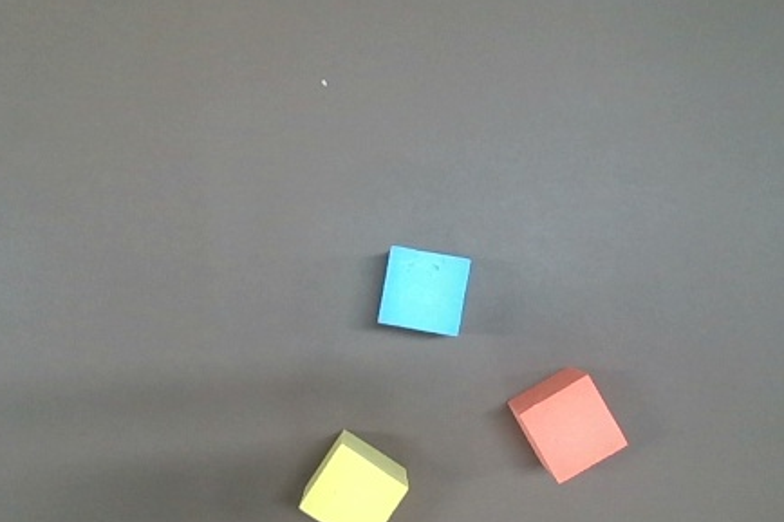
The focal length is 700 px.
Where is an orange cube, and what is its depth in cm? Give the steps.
Pixel: (568, 425)
Endpoints: (531, 443), (604, 403)
Apparent size = √((604 - 531)² + (443 - 403)²) = 83 px
True size ≈ 6.2 cm
Distance = focal length × true size / apparent size = 700 × 6.2 / 83 = 52.3 cm
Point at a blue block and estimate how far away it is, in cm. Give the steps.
Pixel: (423, 293)
Endpoints: (385, 284), (465, 298)
Apparent size = √((465 - 385)² + (298 - 284)²) = 81 px
True size ≈ 6.1 cm
Distance = focal length × true size / apparent size = 700 × 6.1 / 81 = 52.7 cm
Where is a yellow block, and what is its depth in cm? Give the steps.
Pixel: (360, 486)
Endpoints: (320, 467), (391, 514)
Apparent size = √((391 - 320)² + (514 - 467)²) = 85 px
True size ≈ 6.4 cm
Distance = focal length × true size / apparent size = 700 × 6.4 / 85 = 52.7 cm
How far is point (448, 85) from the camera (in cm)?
57.2
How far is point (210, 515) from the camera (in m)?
0.59
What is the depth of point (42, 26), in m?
0.58
